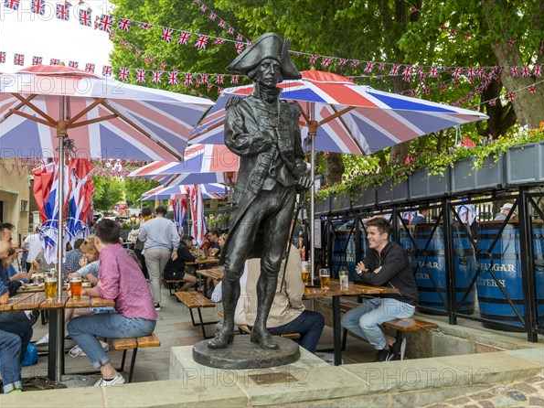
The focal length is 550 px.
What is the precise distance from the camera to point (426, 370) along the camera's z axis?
3.85m

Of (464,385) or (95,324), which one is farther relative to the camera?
(95,324)

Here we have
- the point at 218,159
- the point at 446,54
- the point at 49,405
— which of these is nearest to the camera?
the point at 49,405

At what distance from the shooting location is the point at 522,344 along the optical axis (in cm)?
488

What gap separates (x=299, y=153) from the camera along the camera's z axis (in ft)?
13.8

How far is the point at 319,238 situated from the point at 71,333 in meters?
3.23

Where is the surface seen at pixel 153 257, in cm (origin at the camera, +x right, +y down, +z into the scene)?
(-224, 101, 1041)

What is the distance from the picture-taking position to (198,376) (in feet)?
12.4

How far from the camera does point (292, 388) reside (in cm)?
344

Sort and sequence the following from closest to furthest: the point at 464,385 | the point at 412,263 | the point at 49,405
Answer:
the point at 49,405 < the point at 464,385 < the point at 412,263

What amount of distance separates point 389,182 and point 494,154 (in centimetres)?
203

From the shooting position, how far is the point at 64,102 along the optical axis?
251 inches

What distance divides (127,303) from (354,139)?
452cm

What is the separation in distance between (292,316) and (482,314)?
196 centimetres

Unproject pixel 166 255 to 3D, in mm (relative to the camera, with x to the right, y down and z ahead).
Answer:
(-1999, 982, 10509)

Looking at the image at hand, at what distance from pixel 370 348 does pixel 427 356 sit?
1.10 metres

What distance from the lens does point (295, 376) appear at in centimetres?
372

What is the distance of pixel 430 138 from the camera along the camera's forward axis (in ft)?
72.1

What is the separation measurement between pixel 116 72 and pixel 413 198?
53.0 ft

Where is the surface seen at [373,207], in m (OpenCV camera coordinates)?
(1.44, 0.05, 7.83)

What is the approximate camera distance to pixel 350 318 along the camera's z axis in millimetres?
5960

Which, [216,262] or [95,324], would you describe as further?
[216,262]

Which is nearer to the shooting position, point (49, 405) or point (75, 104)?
point (49, 405)
